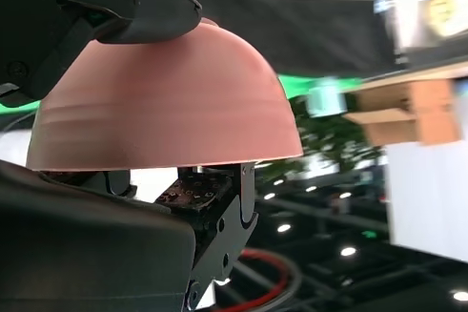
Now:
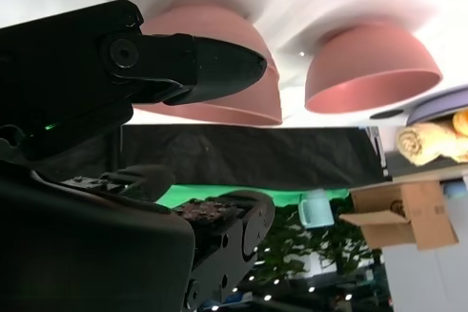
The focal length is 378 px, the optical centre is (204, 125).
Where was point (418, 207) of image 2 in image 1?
[426, 105]
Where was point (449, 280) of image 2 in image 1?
[447, 175]
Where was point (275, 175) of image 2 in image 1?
[284, 60]
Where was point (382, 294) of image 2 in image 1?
[376, 193]
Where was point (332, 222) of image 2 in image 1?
[342, 111]
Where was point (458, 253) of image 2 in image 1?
[460, 150]
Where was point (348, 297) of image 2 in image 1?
[344, 195]
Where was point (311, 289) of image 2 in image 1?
[310, 189]
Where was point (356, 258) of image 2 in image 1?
[356, 158]
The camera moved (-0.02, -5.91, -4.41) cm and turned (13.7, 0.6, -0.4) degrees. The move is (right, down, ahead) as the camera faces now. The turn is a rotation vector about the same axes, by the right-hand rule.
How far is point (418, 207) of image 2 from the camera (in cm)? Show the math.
Match in image 1: (426, 105)
Lens distortion: small
Without the rotation = (426, 105) rotated by (-13.7, -0.6, 0.4) degrees = (424, 198)
Parallax in y = 198 - 207 = -9 px, too small to triangulate
Estimated depth ≈ 172.5 cm
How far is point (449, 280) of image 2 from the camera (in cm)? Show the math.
Match in image 1: (447, 175)
Lens distortion: small
Without the rotation = (447, 175) rotated by (-13.7, -0.6, 0.4) degrees = (456, 273)
Parallax in x = 456 - 449 = 7 px, too small to triangulate
Estimated depth ≈ 185.9 cm
